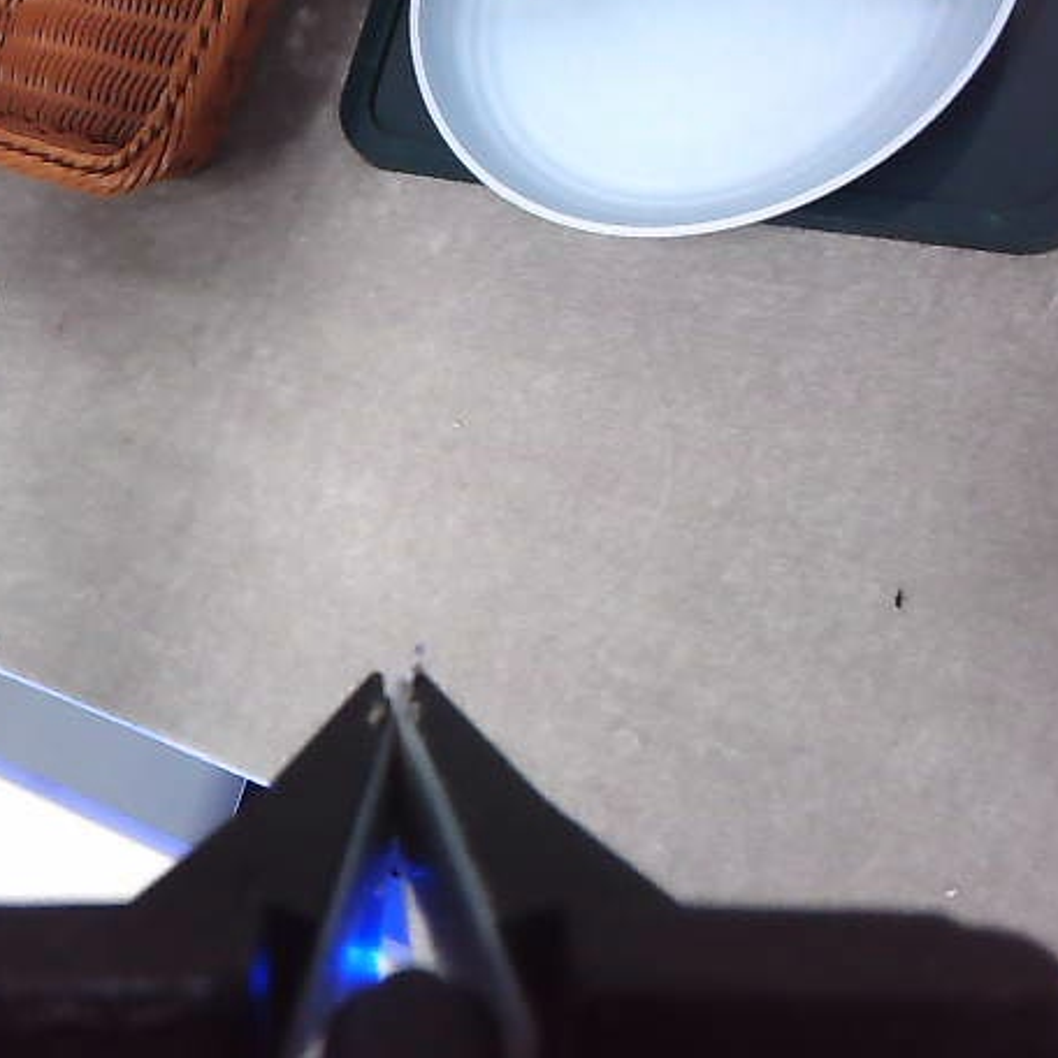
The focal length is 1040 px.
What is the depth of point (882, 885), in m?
0.311
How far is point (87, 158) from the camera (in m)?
0.387
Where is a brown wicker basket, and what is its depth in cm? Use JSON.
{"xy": [82, 66], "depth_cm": 47.3}
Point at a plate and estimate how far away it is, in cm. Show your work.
Location: (685, 89)
Edge pixels: (421, 90), (959, 90)
Span in pixels = 959 - 421 = 538 px
True span ≈ 17.4 cm
Distance from the camera = focal length · true span / span in pixels = 1040 · 17.4 / 538 = 33.6 cm
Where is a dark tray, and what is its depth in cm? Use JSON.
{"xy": [1015, 170], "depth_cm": 32.8}
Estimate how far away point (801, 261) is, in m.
0.351
